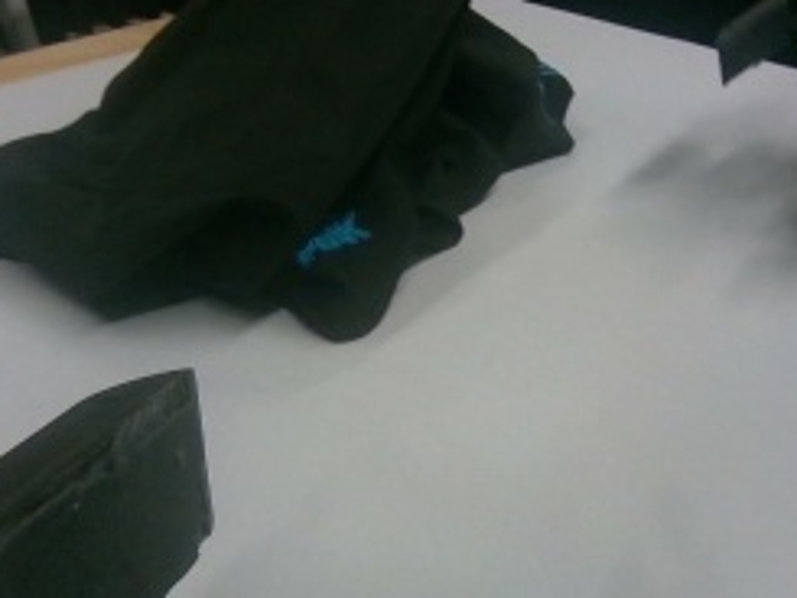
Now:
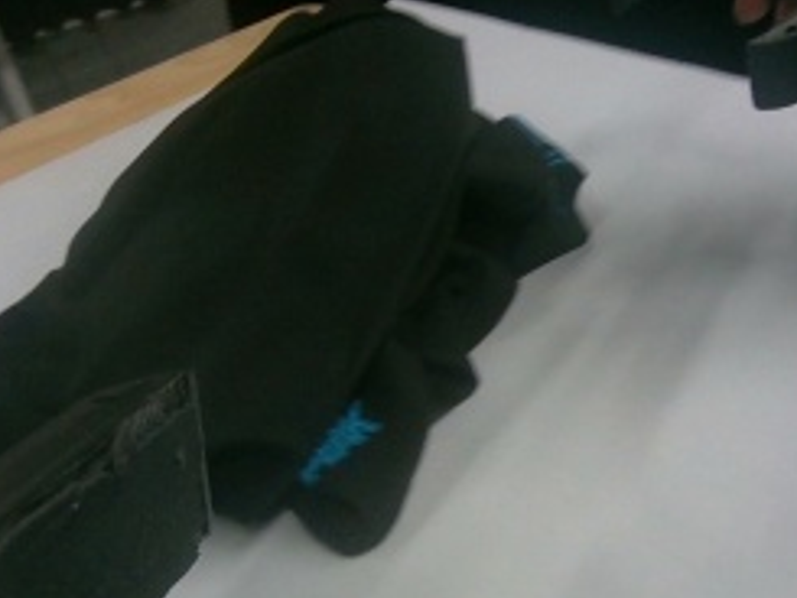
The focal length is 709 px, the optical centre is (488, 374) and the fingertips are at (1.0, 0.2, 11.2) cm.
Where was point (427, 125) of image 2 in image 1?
out of view
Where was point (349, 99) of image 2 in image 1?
out of view
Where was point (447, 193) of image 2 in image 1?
[438, 46]
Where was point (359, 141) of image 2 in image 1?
out of view
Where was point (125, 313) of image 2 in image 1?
[152, 131]
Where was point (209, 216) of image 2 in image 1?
[233, 59]
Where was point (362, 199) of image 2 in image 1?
[367, 37]
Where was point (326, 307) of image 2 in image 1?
[331, 115]
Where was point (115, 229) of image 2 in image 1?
[147, 76]
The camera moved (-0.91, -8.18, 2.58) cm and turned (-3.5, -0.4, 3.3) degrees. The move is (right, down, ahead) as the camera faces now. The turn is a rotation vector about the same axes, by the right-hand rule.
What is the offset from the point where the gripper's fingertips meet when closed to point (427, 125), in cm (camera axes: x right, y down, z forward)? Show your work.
Match in image 1: out of view, so can't triangulate
Estimated depth ≈ 23.8 cm
Right of the camera = (x - centre x) * depth / focal length = (427 - 488) * 23.8 / 709 = -2.0 cm
Down from the camera = (y - centre y) * depth / focal length = (125 - 374) * 23.8 / 709 = -8.4 cm
Offset = (right, down, depth) - fingertips = (-2.0, -8.4, 23.8) - (1.0, 0.2, 11.2) = (-3.0, -8.6, 12.6) cm
Is that point where the fingertips would close? no
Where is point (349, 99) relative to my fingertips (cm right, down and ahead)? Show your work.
Match in image 1: out of view, so can't triangulate
Estimated depth ≈ 24.4 cm
Right of the camera = (x - centre x) * depth / focal length = (349 - 488) * 24.4 / 709 = -4.8 cm
Down from the camera = (y - centre y) * depth / focal length = (99 - 374) * 24.4 / 709 = -9.5 cm
Offset = (right, down, depth) - fingertips = (-4.8, -9.5, 24.4) - (1.0, 0.2, 11.2) = (-5.8, -9.7, 13.2) cm
Is that point where the fingertips would close? no
